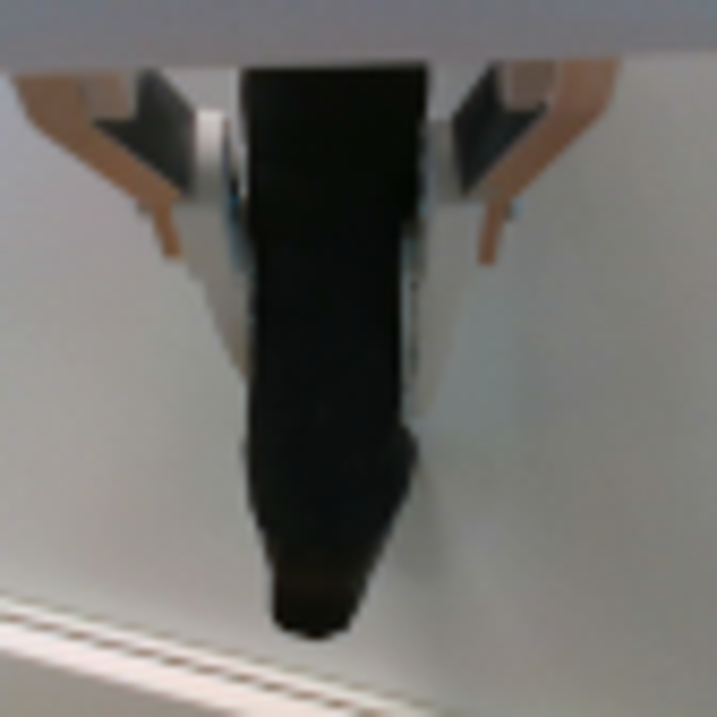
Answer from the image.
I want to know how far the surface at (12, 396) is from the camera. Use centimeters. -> ~27.7 centimeters
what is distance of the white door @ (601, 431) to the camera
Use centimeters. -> ~23.3 centimeters
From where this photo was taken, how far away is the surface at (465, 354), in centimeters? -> ~23.3 centimeters
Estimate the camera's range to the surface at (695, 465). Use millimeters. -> ~231 millimeters
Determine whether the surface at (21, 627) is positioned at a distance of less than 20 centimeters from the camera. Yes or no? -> no
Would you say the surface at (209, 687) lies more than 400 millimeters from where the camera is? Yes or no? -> no
